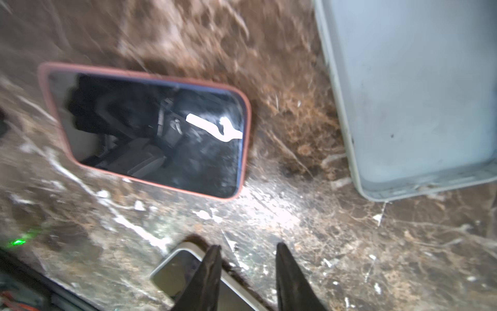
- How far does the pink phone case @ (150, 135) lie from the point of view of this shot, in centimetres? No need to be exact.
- 12 centimetres
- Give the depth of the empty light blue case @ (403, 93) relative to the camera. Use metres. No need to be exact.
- 0.09 metres
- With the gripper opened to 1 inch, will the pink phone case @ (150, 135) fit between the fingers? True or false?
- false
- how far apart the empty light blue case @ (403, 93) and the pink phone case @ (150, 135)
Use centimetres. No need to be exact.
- 16 centimetres
